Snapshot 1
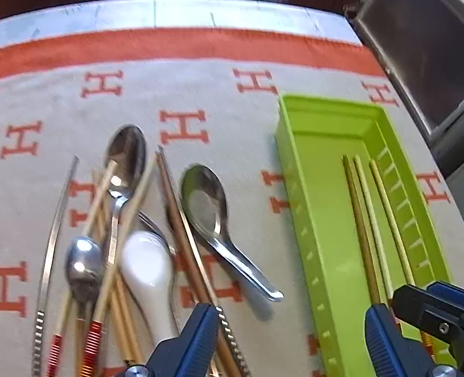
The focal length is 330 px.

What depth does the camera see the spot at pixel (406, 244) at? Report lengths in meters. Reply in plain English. It's about 0.271 m away.
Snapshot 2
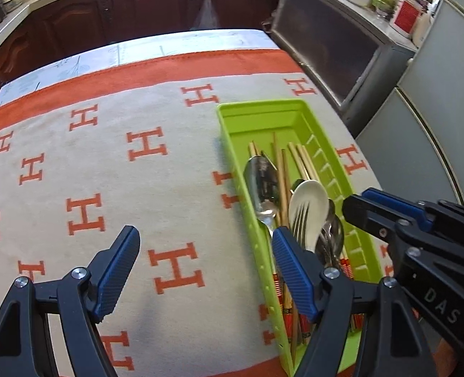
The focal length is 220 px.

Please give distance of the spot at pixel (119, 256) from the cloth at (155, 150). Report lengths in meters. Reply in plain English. Estimated: 0.180 m.
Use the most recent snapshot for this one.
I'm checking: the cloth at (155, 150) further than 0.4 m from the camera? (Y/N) N
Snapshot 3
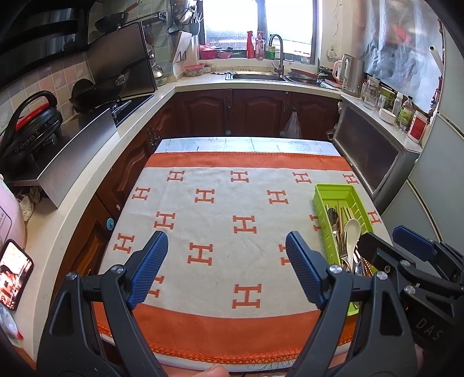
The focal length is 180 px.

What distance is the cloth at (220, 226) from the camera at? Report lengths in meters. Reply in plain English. It's roughly 0.362 m from the lens.
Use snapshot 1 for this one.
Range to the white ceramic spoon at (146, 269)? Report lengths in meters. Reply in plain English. It's roughly 0.224 m from the lens.
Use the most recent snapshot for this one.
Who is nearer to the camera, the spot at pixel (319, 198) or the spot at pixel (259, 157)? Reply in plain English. It's the spot at pixel (319, 198).
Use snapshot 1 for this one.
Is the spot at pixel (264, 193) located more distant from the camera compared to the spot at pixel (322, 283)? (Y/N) Y
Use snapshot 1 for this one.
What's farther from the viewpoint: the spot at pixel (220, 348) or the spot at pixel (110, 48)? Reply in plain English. The farther one is the spot at pixel (110, 48).
